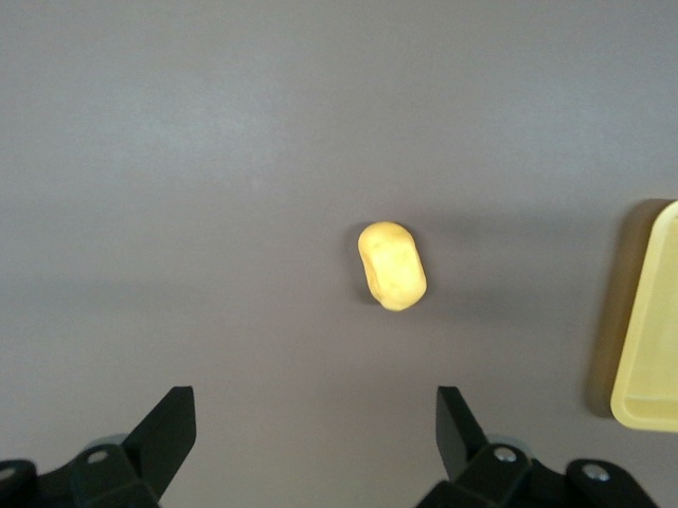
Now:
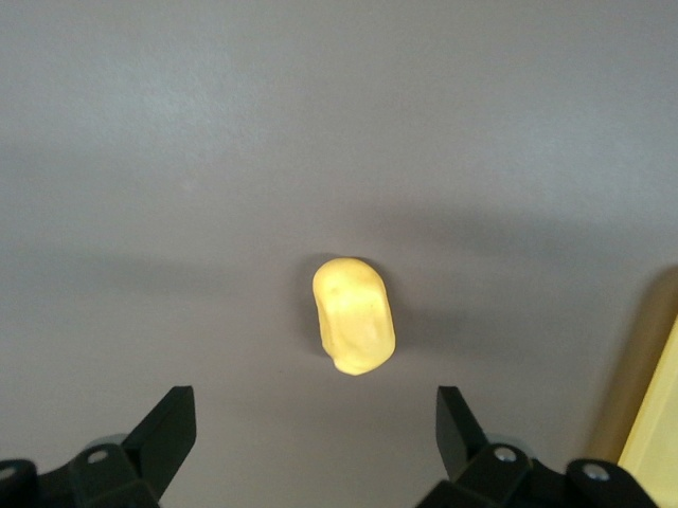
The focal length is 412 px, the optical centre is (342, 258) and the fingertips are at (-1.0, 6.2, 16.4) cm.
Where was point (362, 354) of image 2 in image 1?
[402, 291]
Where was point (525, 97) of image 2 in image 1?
[505, 84]
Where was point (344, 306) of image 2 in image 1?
[385, 256]
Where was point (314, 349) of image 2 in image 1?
[362, 299]
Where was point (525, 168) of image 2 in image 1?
[512, 139]
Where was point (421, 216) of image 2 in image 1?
[435, 185]
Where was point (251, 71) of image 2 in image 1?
[295, 91]
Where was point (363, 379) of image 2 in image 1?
[403, 319]
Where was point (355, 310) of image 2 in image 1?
[393, 258]
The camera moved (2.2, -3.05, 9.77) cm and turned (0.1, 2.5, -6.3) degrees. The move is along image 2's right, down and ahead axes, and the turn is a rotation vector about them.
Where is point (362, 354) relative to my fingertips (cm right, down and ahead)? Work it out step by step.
Same point in image 1: (402, 291)
Lens distortion: small
Without the rotation = (402, 291) rotated by (-0.1, -2.5, 6.3) degrees = (380, 297)
Parallax in y = 297 - 354 = -57 px
Pixels from centre = 297 - 258 = 39 px
Depth = (focal length × move down - pixels from centre × move ahead) / parallax = (412 × (-3.05) - 39 × 9.77) / (-57) = (-1256.6 - 381.03) / (-57) = -1637.63 / (-57) = 28.7 cm
Right of the camera = (x - centre x) × depth / focal length = (362 - 342) × 28.7 / 412 = 1.4 cm
Down from the camera = (y - centre y) × depth / focal length = (354 - 258) × 28.7 / 412 = 6.7 cm
From the fingertips = (right, down, depth) - fingertips = (1.4, 6.7, 28.7) - (-1.0, 6.2, 16.4) = (2.4, 0.5, 12.3) cm
Would the fingertips close on that exact spot? no
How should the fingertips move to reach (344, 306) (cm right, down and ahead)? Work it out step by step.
Same point in image 1: (385, 256)
Lens distortion: small
Without the rotation = (385, 256) rotated by (-0.1, -2.5, 6.3) degrees = (367, 260)
Parallax in y = 260 - 306 = -46 px
Pixels from centre = 260 - 258 = 2 px
Depth = (focal length × move down - pixels from centre × move ahead) / parallax = (412 × (-3.05) - 2 × 9.77) / (-46) = (-1256.6 - 19.54) / (-46) = -1276.14 / (-46) = 27.7 cm
Right of the camera = (x - centre x) × depth / focal length = (344 - 342) × 27.7 / 412 = 0.1 cm
Down from the camera = (y - centre y) × depth / focal length = (306 - 258) × 27.7 / 412 = 3.2 cm
From the fingertips = (right, down, depth) - fingertips = (0.1, 3.2, 27.7) - (-1.0, 6.2, 16.4) = (1.1, -3.0, 11.3) cm
Would the fingertips close on that exact spot? no
